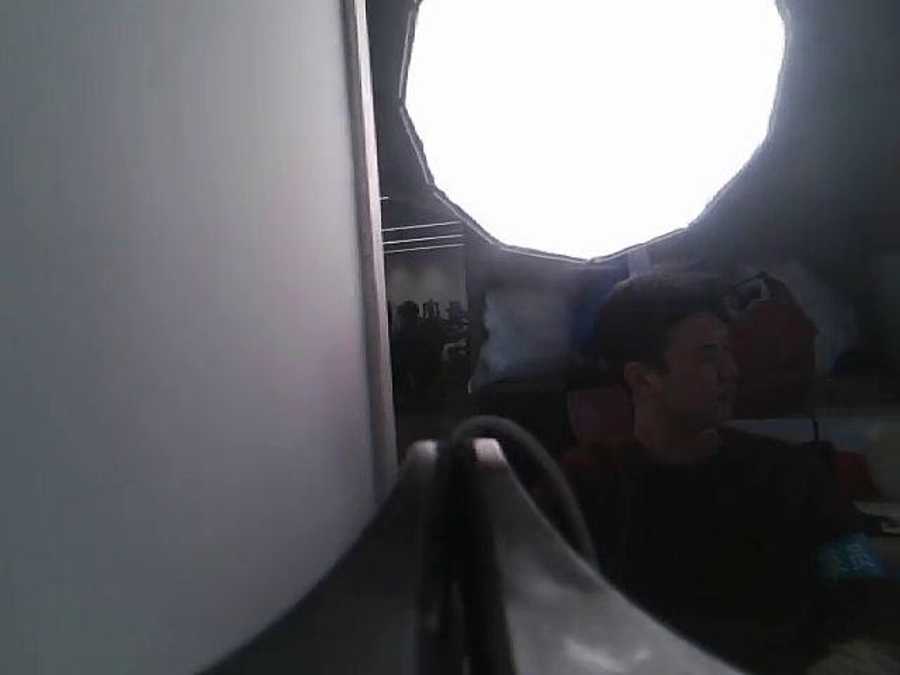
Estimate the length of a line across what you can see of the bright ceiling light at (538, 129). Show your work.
Physical size ≈ 79.5 cm
Opposite edges: (415, 129), (765, 129)
Apparent size = 765 - 415 = 350 px
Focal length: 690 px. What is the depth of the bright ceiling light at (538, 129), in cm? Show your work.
Depth = focal length * physical size / apparent size = 690 * 79.5 / 350 = 156.7 cm
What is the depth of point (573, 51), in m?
1.546
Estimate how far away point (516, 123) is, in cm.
164.1
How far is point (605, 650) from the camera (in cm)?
6.2
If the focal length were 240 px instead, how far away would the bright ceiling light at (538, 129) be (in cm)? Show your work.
Depth = focal length * physical size / apparent size = 240 * 79.5 / 350 = 54.5 cm
